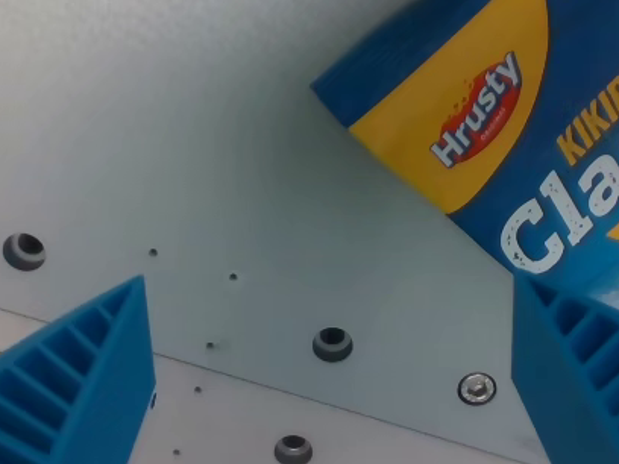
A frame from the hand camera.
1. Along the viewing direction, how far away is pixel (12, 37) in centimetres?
35 cm.
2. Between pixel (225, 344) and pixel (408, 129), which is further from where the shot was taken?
Pixel (225, 344).
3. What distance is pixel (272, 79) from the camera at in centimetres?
36 cm.
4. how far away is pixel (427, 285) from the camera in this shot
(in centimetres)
39 cm.
